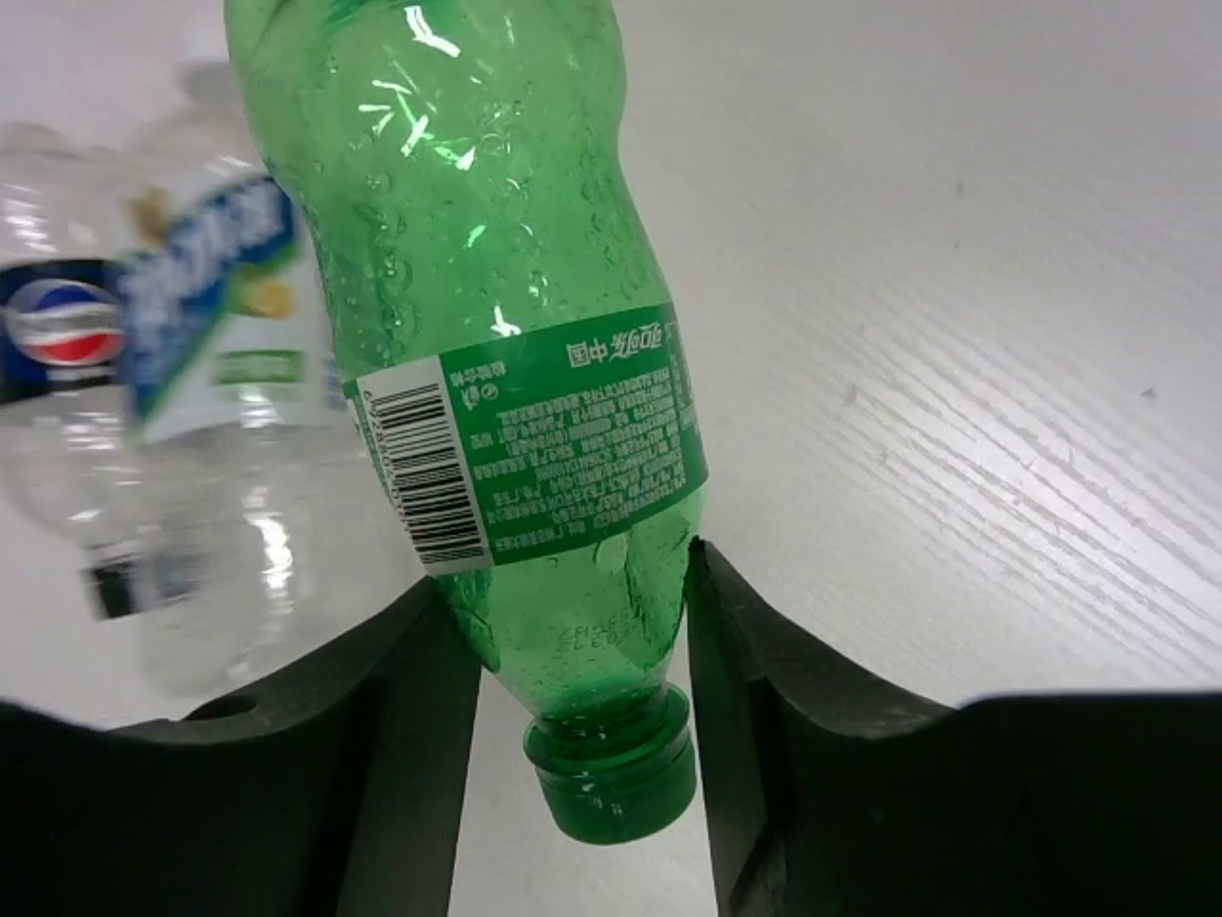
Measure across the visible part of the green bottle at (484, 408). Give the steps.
Actual size ≈ 4.7 cm
Edge pixels: (366, 432), (684, 368)
Apparent size = sqrt((684 - 366)^2 + (432 - 368)^2) = 324 px
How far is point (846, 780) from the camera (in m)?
0.047
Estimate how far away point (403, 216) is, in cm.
9.8
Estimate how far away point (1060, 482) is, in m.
0.204
